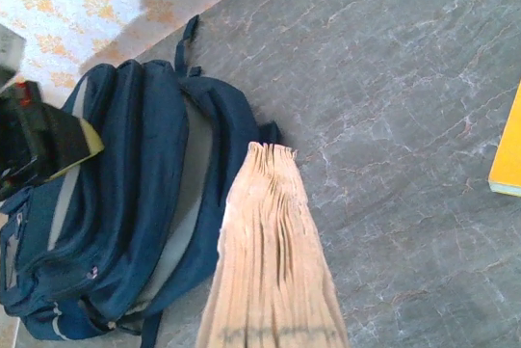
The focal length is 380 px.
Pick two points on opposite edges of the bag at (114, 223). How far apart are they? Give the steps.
Physical size: about 39.1 cm
Opposite edges: (40, 339), (210, 77)
Apparent size = sqrt((210 - 40)^2 + (339 - 77)^2) = 312 px
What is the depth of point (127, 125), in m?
0.365
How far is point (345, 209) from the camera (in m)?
0.364
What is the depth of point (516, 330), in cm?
26.4
